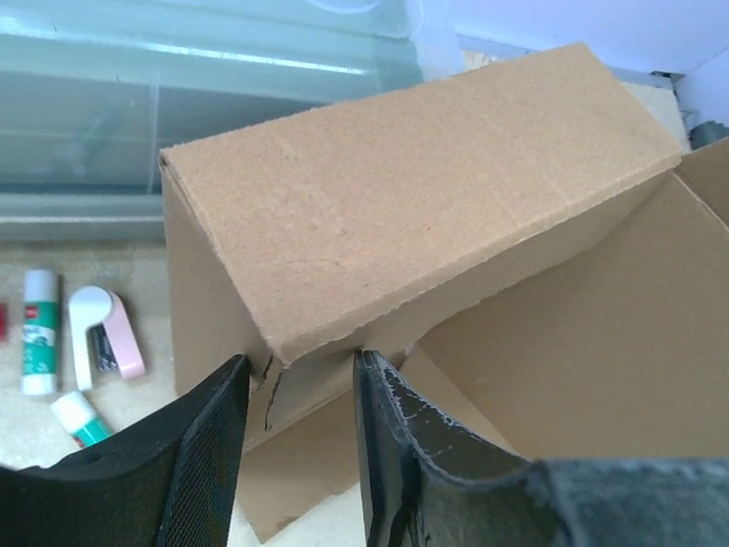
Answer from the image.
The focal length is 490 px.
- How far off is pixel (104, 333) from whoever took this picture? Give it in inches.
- 12.4 in
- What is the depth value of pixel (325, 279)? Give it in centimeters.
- 12.9 cm
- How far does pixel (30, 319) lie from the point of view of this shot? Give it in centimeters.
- 30.0 cm
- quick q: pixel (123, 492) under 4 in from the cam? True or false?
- true
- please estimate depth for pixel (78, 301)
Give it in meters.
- 0.306 m
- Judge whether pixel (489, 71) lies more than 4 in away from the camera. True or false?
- true
